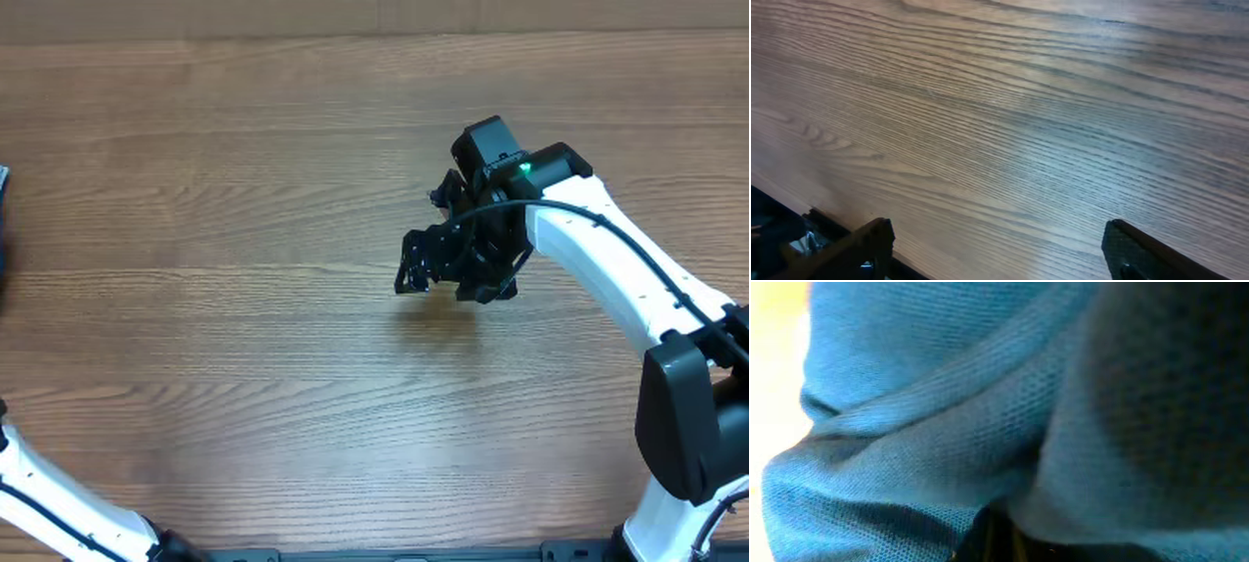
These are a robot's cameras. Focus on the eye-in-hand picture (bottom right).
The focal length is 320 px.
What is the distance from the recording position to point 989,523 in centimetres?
8.3

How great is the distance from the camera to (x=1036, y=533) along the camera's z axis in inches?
3.02

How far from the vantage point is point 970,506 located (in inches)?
3.80

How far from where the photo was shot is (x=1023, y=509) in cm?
8.9
